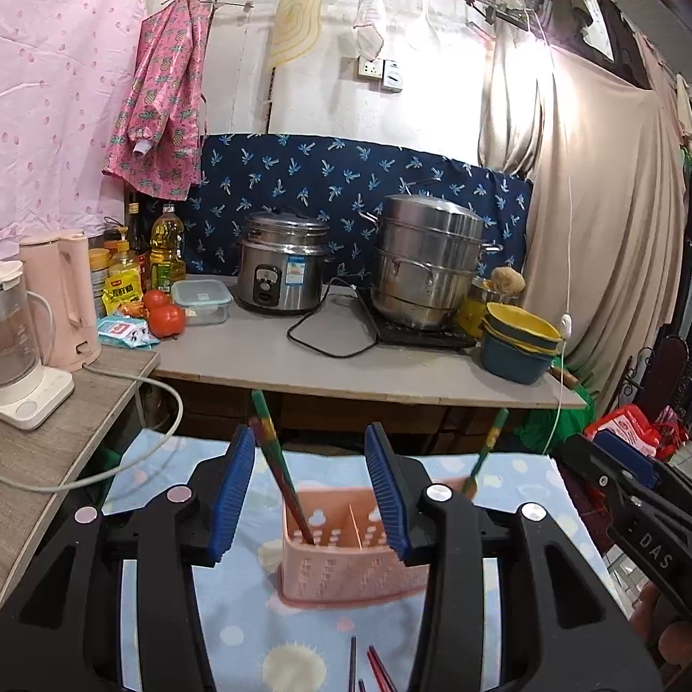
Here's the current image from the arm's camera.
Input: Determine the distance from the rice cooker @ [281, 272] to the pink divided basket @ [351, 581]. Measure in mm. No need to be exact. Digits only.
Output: 707
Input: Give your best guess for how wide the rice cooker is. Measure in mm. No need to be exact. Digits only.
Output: 228
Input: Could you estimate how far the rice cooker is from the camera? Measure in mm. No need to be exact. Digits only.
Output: 814
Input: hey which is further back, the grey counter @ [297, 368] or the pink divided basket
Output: grey counter
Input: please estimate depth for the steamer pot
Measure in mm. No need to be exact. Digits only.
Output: 719
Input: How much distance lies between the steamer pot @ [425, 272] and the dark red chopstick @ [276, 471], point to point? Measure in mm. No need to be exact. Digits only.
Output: 628
